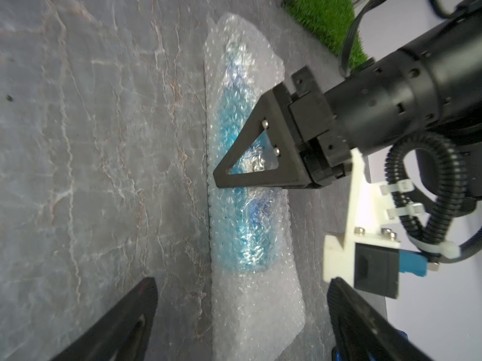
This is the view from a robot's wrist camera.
Do we move right or left to line up with the bubble wrap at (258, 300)? Return JSON. -> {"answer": "right"}
How far forward, along the gripper's axis, is the bubble wrap from the tips of the jaws? (Unit: cm) Return JSON. -> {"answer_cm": 4.9}
